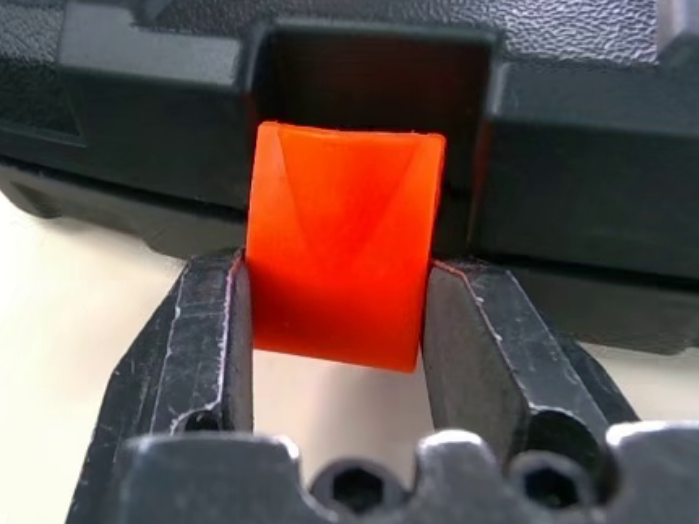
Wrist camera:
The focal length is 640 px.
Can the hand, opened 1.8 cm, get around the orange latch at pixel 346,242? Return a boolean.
False

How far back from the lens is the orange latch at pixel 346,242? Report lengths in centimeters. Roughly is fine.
Roughly 10 cm.

